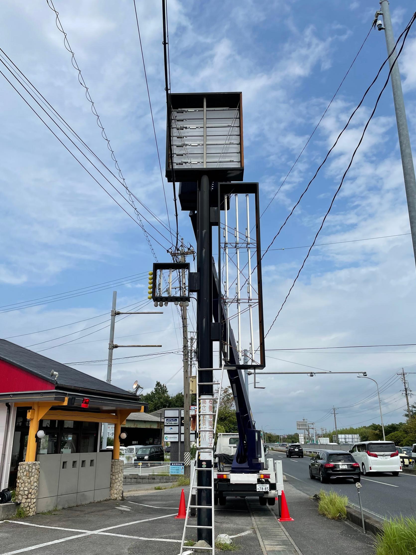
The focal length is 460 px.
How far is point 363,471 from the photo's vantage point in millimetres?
24849

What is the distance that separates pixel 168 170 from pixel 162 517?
8.92 m

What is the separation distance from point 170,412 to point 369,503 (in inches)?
640

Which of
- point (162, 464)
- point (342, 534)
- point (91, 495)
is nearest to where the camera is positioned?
point (342, 534)

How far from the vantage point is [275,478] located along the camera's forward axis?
12272 millimetres

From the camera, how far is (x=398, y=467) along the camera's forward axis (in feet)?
78.3

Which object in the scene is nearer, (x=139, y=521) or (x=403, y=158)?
(x=403, y=158)

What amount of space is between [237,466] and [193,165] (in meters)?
8.54

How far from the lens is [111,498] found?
15573 mm

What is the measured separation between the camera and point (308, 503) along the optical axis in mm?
14383

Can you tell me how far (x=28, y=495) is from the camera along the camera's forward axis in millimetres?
11463

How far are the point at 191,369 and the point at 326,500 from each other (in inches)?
726

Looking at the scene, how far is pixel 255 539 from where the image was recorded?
29.2 ft

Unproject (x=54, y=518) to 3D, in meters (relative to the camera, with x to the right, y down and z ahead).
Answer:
(-3.85, 6.03, 11.35)

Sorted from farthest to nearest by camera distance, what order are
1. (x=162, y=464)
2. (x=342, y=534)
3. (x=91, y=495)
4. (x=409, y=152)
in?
1. (x=162, y=464)
2. (x=91, y=495)
3. (x=342, y=534)
4. (x=409, y=152)

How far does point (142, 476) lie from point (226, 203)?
2072 centimetres

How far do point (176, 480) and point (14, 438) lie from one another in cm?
1478

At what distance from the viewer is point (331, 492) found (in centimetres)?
1281

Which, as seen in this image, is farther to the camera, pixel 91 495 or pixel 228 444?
pixel 228 444

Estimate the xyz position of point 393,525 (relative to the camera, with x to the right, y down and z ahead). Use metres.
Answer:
(2.85, 3.81, 6.94)

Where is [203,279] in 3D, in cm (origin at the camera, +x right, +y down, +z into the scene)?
(-9, 4, 945)

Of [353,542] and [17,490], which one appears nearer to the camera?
[353,542]

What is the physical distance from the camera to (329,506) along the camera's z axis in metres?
11.5
